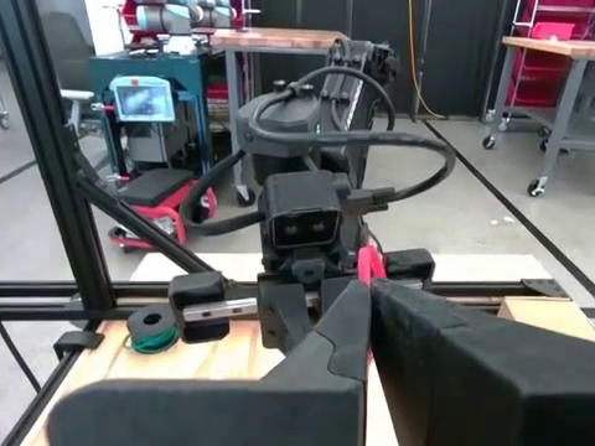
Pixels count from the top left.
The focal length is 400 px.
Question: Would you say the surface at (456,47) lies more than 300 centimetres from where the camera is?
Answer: Yes.

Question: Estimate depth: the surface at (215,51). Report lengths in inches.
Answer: 93.3

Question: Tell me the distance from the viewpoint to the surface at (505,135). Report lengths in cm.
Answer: 409.6

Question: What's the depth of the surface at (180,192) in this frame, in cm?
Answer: 209.9

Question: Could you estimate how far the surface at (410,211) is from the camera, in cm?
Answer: 257.5

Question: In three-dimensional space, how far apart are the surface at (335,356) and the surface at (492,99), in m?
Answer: 5.038

